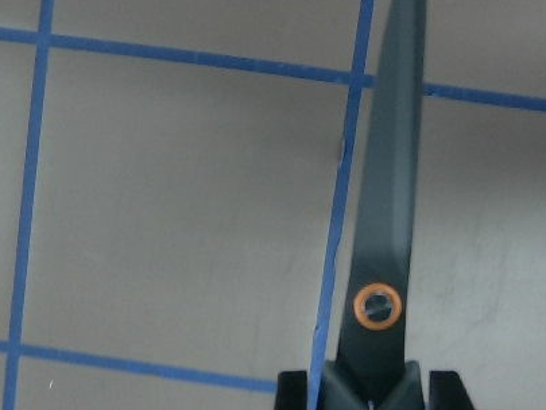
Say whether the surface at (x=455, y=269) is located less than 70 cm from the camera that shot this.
yes
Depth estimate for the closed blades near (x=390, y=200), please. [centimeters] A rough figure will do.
14 cm or so.
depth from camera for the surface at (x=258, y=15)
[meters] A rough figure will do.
About 0.46 m from the camera.
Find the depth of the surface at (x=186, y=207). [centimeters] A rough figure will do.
Around 49 cm.
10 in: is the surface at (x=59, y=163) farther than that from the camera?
yes
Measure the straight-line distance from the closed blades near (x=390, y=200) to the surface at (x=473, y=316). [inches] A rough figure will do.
Somewhere around 14 in.
